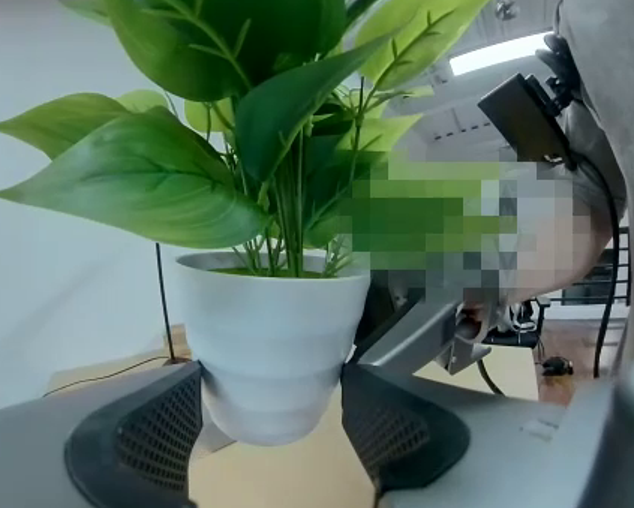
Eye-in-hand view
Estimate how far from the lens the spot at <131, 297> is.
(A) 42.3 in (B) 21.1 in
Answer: B
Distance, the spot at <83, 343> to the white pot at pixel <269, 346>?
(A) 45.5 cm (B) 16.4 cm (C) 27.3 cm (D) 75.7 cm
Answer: D
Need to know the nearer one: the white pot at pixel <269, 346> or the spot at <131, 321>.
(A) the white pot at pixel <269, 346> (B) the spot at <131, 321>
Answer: A
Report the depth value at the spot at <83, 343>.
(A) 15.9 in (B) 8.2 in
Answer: A
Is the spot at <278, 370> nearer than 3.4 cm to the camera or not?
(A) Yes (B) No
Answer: B
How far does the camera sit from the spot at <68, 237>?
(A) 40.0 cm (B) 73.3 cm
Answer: A
